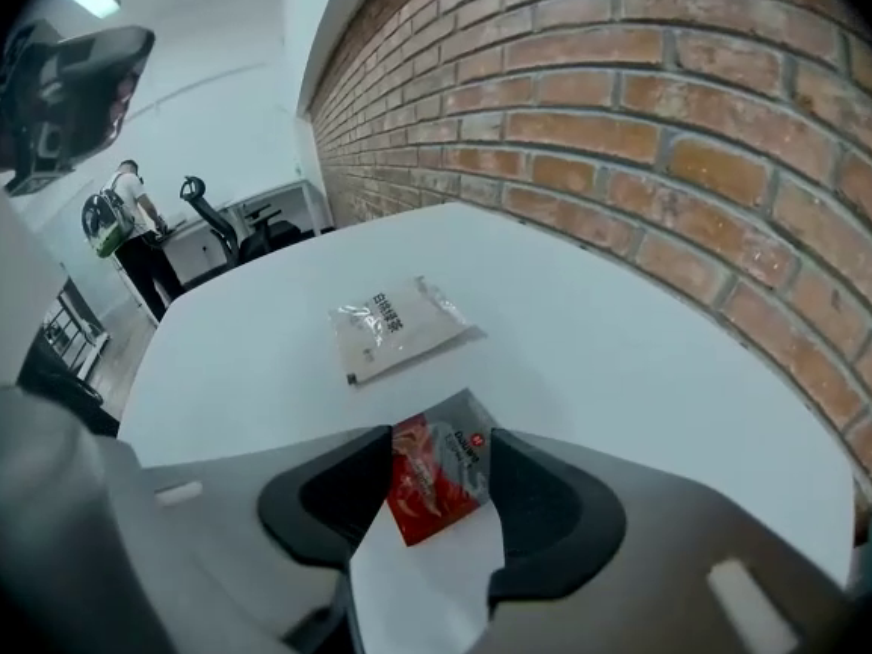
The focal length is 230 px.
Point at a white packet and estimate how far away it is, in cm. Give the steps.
Position in the image: (381, 331)
Opposite edges: (339, 349), (446, 300)
Size in pixels = √((446 − 339)² + (349 − 300)²) = 118 px
True size ≈ 9.3 cm
Distance from the camera = focal length × true size / size in pixels = 230 × 9.3 / 118 = 18.1 cm
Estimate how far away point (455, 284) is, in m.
0.226
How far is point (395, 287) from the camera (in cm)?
19.9
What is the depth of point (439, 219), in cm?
37.9
